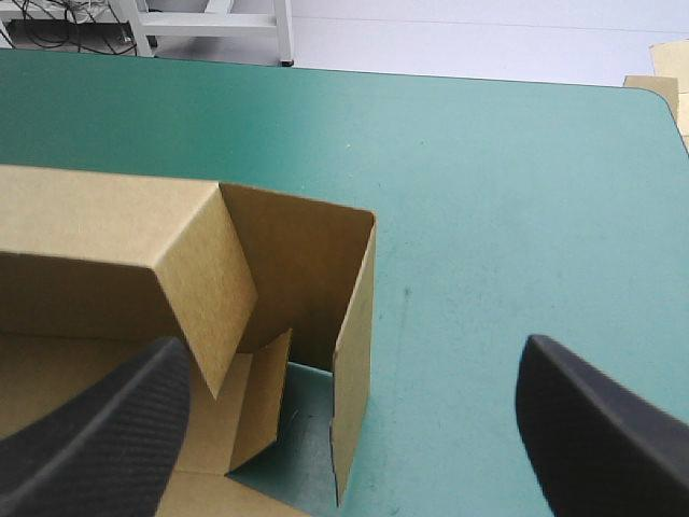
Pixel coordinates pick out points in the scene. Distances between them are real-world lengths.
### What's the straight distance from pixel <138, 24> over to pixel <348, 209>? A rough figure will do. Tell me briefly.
About 2227 mm apart.

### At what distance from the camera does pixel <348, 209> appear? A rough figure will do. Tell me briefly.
Roughly 290 mm.

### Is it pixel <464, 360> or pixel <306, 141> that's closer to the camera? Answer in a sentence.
Pixel <464, 360> is the nearer one.

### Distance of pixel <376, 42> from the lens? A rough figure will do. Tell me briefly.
Close to 2396 mm.

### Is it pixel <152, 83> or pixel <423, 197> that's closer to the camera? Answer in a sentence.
The nearer one is pixel <423, 197>.

